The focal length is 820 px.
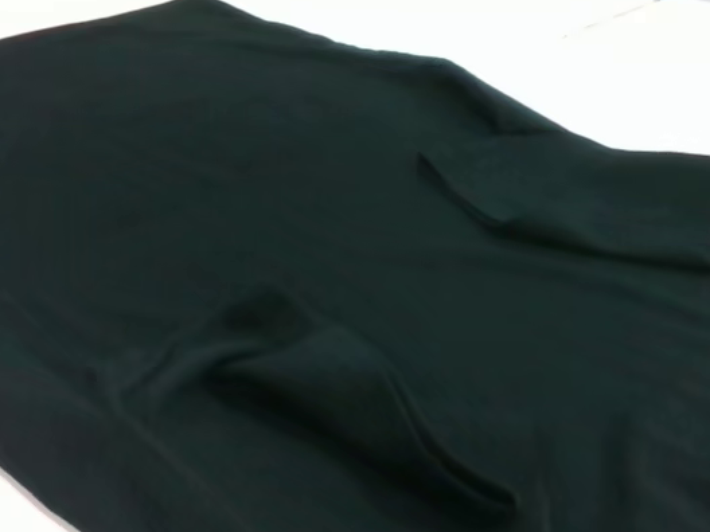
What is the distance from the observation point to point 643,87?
676 millimetres

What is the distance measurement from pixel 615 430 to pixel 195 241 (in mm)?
235

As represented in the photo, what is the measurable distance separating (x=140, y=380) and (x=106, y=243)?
0.121 meters

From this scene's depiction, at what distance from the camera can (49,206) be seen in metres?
0.466

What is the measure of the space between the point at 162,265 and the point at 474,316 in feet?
0.527

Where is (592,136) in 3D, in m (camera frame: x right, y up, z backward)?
(0.169, 0.092, -0.587)

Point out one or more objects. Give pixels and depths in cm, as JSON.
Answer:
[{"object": "shirt", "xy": [328, 273], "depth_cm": 42.0}]

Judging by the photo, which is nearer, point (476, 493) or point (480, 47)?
point (476, 493)

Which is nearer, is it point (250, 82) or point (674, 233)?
point (674, 233)

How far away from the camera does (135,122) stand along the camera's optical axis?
56.9 cm

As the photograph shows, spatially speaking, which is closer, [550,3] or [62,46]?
[62,46]

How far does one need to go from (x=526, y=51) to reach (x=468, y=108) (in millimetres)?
169

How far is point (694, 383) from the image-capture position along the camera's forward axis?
13.99 inches

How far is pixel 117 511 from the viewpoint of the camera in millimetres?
285

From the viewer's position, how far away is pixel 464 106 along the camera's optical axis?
613mm

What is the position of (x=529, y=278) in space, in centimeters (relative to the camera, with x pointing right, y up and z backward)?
(8.9, -0.7, -42.1)

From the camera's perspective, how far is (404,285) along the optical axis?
413 mm

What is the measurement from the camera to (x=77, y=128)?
55.5 centimetres
